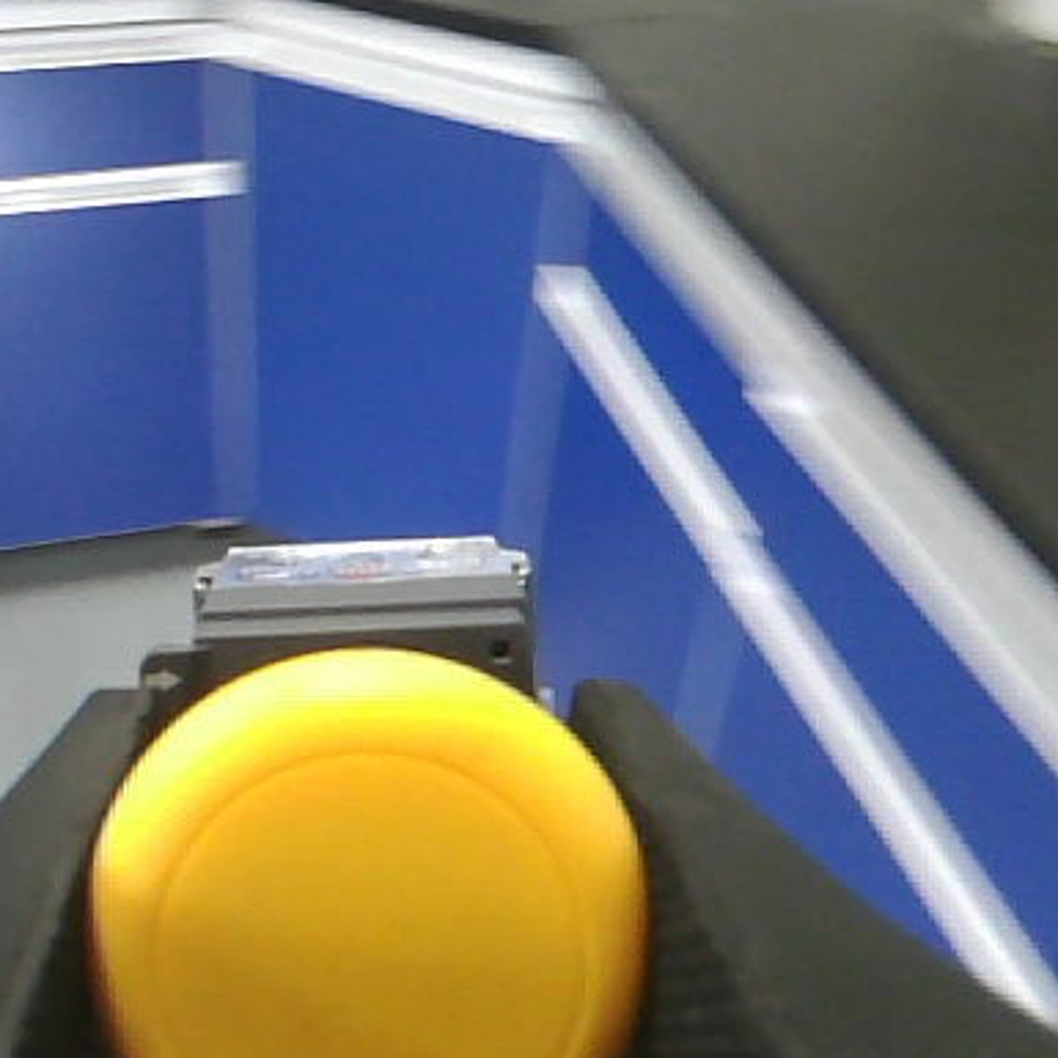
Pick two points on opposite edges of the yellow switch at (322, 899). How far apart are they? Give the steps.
True span ≈ 3.5 cm
Opposite edges: (92, 899), (647, 899)
Span in pixels = 647 - 92 = 555 px
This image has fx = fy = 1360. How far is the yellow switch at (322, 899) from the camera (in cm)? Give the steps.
Depth = focal length × true span / span in pixels = 1360 × 3.5 / 555 = 8.6 cm
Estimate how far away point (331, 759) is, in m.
0.09
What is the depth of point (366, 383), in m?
1.47
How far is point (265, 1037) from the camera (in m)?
0.09
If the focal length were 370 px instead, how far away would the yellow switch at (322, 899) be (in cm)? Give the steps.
Depth = focal length × true span / span in pixels = 370 × 3.5 / 555 = 2.3 cm
